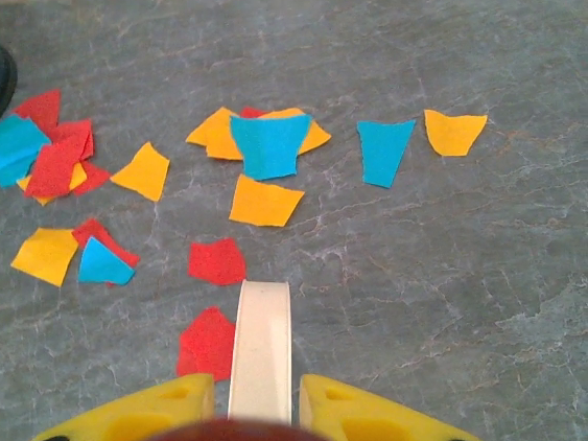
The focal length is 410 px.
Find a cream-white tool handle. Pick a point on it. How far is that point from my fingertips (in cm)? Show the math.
Where the fingertips would meet: at (259, 393), depth ≈ 9.3 cm
Cream-white tool handle: at (261, 348), depth ≈ 15.8 cm
Forward = object depth - fingertip depth = 15.8 - 9.3 = 6.5 cm
Right of the fingertips ≈ 0.1 cm
Down from the fingertips ≈ 0.7 cm
Straight-line distance = √(forward² + right² + down²) = √(6.5² + 0.1² + 0.7²) = 6.5 cm
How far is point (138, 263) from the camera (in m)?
0.322
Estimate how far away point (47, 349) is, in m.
0.299
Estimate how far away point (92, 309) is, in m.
0.309
